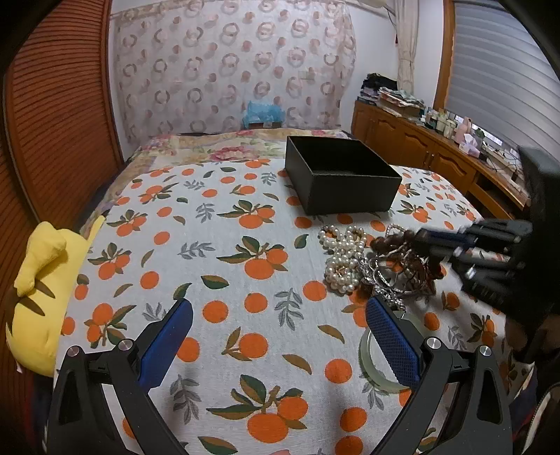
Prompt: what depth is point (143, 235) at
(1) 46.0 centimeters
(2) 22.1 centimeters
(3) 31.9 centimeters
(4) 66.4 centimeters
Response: (2)

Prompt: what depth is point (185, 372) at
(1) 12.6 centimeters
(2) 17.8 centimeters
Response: (1)

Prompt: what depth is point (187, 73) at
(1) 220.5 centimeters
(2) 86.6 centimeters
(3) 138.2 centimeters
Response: (3)

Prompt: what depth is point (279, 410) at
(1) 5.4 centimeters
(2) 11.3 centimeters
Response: (2)

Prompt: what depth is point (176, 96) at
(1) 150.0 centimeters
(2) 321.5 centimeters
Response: (1)

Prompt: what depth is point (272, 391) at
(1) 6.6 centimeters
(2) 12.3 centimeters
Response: (2)

